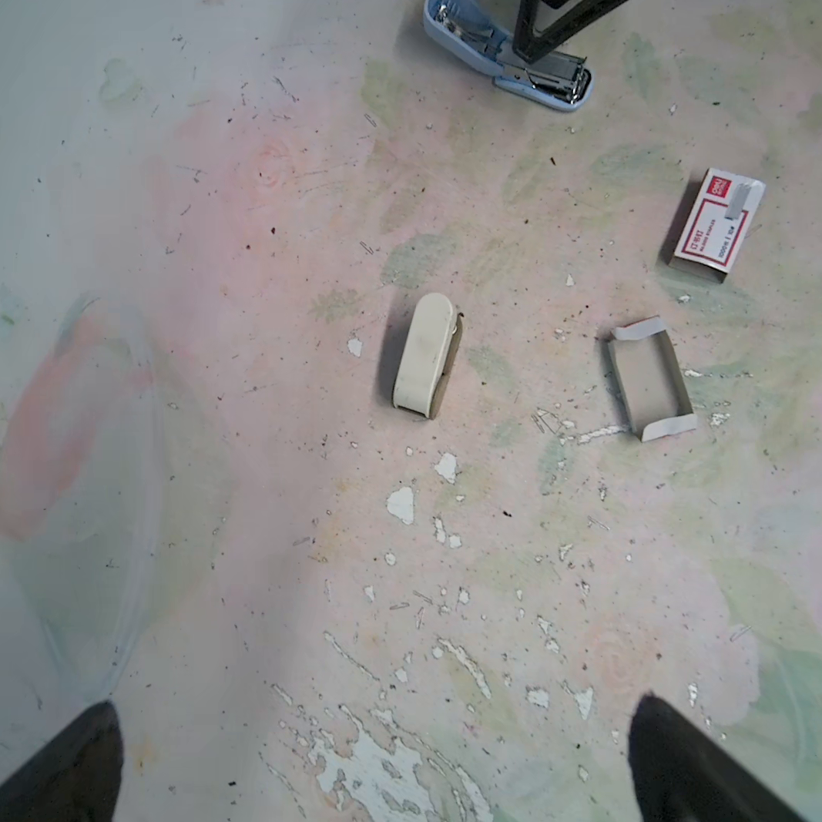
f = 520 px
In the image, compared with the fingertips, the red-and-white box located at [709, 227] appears higher.
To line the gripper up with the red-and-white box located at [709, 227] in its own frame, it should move 19 cm to the right and 5 cm up.
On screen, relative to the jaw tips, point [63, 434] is higher.
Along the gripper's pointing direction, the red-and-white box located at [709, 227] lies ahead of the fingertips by 24 cm.
